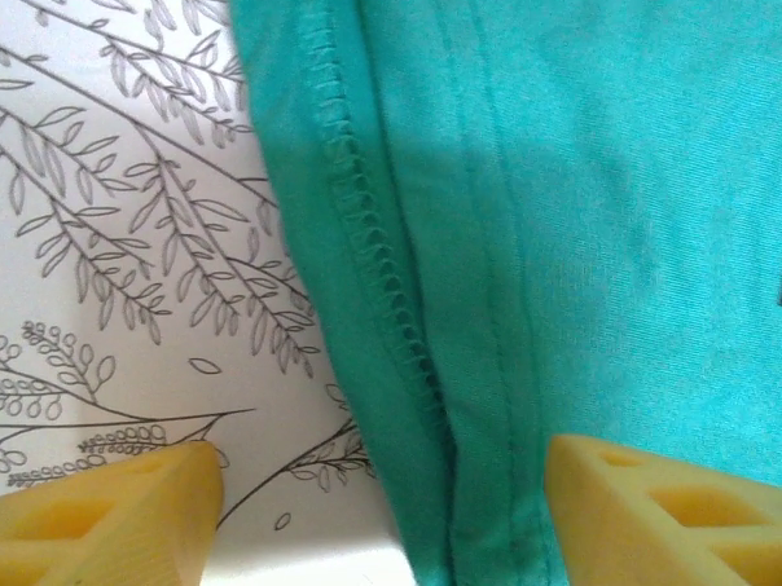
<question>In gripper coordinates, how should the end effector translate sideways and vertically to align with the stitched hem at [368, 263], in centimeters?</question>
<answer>left: 0.3 centimeters; up: 3.4 centimeters</answer>
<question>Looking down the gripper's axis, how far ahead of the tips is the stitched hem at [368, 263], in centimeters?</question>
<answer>~1.3 centimeters</answer>
